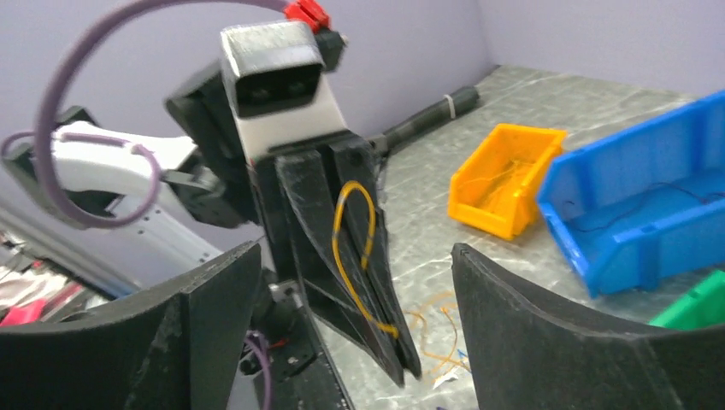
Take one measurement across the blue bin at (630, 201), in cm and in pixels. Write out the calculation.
True size ≈ 17.4 cm
Edge pixels: (624, 131), (680, 272)
Size in pixels = √((680 − 624)² + (272 − 131)²) = 152 px
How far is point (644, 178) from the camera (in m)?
0.49
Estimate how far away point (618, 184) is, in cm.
49.6
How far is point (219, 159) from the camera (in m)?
0.27
